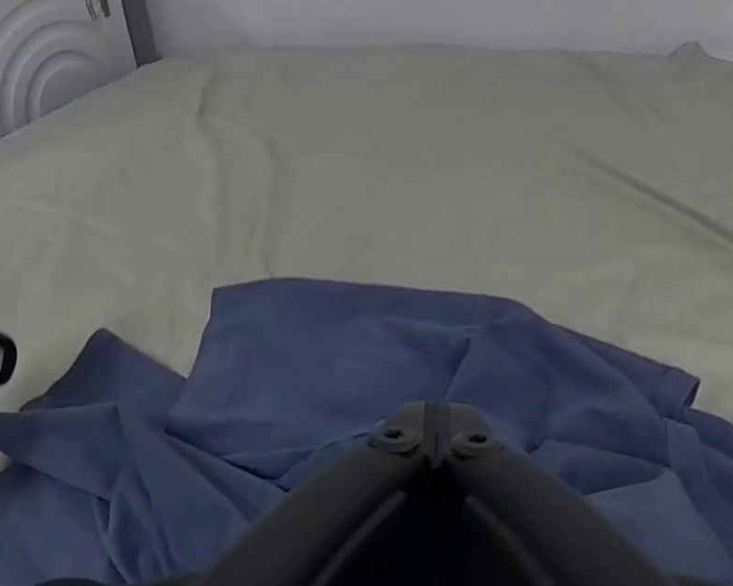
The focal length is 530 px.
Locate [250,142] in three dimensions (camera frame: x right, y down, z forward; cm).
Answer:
(-15.7, -19.3, 67.0)

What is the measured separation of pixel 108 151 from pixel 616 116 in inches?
28.84

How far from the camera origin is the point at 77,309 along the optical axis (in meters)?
0.439

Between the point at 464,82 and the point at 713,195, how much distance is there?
1.515 ft

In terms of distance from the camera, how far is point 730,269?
337mm

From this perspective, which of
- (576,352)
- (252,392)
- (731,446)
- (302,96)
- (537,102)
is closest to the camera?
(731,446)

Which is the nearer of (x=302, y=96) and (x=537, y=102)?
(x=537, y=102)

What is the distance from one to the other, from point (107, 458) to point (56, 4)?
127.6cm

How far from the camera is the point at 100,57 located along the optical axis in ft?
4.056

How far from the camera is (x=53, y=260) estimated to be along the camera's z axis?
51.0 cm

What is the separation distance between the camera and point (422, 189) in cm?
50.7

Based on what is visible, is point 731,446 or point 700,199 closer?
point 731,446

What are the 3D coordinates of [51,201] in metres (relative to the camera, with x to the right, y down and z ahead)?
(-0.422, -0.099, 0.623)

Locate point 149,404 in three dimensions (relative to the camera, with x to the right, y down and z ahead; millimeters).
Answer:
(-146, 79, 340)

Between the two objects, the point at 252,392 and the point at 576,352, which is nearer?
the point at 576,352

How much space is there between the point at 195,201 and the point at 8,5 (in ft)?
3.073

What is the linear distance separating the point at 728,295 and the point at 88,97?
1232mm

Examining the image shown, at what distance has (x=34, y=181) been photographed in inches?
27.28

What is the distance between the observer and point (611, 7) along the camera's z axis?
861 mm

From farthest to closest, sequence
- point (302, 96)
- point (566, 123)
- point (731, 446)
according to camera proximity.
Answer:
point (302, 96) > point (566, 123) > point (731, 446)

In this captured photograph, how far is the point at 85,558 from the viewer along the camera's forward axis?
0.813 feet

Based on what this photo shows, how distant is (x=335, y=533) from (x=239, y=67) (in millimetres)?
1128

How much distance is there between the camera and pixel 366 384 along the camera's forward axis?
0.332m
